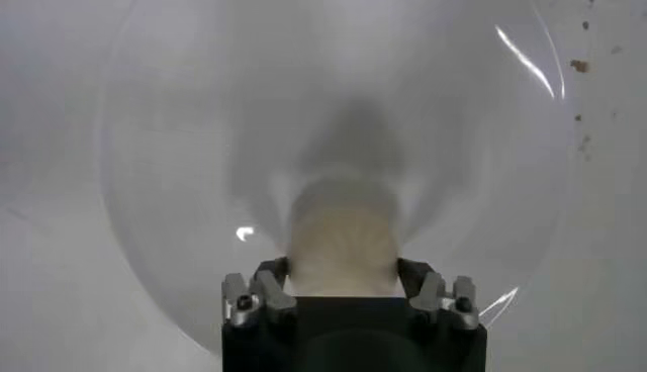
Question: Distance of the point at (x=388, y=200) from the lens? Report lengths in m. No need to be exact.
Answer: 0.25

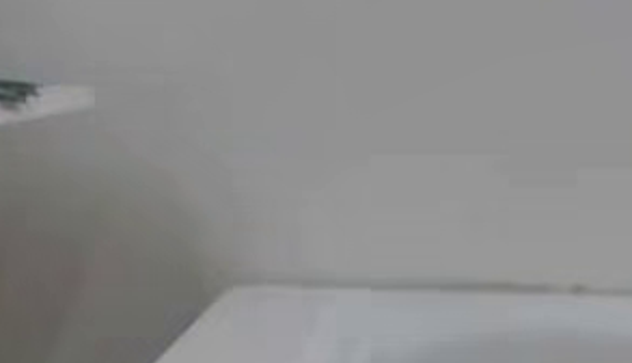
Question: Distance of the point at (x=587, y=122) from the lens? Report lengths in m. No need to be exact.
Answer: 0.65

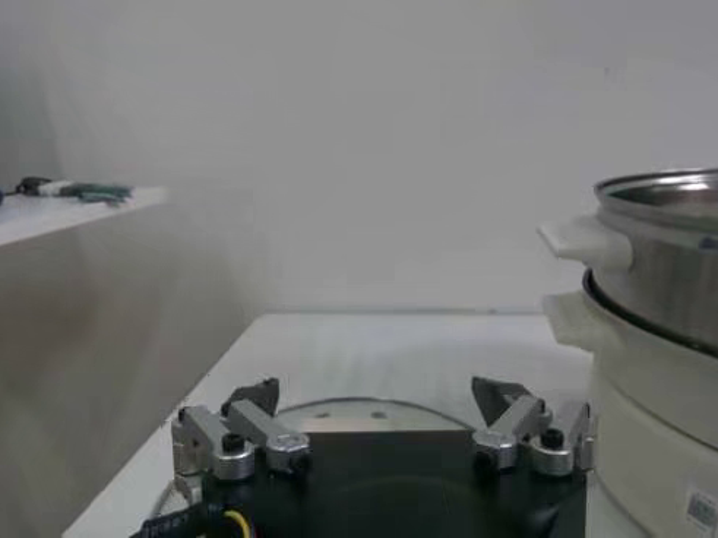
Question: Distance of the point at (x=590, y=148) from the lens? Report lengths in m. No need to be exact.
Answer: 0.64

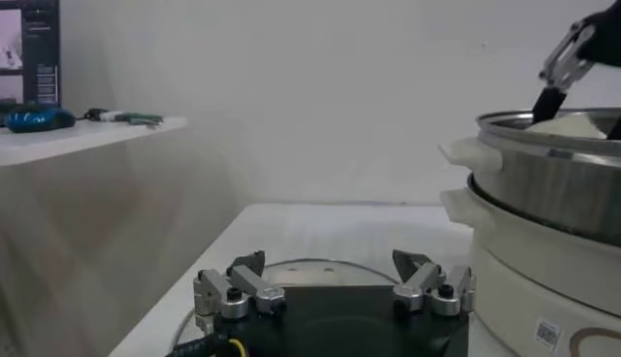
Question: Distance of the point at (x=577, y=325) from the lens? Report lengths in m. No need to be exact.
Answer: 0.24

